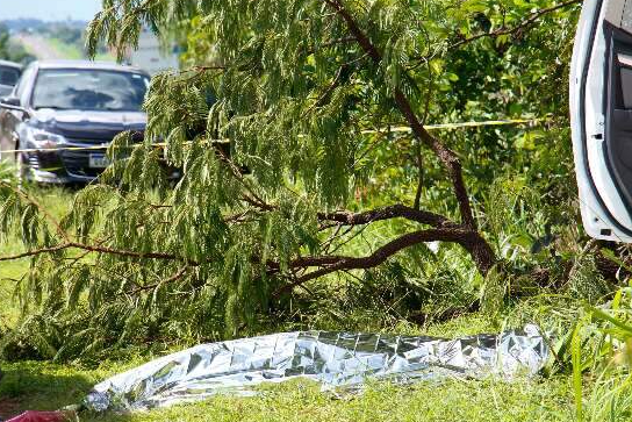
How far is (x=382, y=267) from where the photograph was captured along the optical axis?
39.3ft

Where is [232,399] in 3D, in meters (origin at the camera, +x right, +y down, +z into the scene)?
(-0.37, 0.83, 8.83)

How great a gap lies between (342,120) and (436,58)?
80.0 inches

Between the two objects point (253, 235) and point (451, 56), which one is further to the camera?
point (451, 56)

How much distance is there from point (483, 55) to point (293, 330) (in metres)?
4.10

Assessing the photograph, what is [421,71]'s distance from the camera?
1322 cm

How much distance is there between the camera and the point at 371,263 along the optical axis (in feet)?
37.4

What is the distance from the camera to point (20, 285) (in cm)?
1170

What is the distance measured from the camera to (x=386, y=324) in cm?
1142

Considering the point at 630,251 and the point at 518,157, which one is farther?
the point at 518,157

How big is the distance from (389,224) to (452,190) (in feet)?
1.74

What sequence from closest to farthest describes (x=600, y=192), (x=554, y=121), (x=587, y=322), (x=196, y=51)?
(x=587, y=322)
(x=600, y=192)
(x=554, y=121)
(x=196, y=51)

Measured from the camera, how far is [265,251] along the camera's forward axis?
1045 centimetres

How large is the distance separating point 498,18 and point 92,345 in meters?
4.04

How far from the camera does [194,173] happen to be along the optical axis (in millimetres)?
10554

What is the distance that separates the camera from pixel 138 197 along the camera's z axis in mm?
11462

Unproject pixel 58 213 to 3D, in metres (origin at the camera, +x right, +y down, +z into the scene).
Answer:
(-2.43, 0.02, 18.94)

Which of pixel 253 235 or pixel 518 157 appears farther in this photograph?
pixel 518 157

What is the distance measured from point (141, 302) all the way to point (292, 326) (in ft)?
2.85

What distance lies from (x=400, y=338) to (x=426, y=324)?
1.67 meters

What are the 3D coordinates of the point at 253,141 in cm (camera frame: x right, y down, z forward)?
(-34, -39, 1110)

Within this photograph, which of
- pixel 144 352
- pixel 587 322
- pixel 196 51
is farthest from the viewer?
pixel 196 51

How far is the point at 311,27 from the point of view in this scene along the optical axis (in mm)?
11029
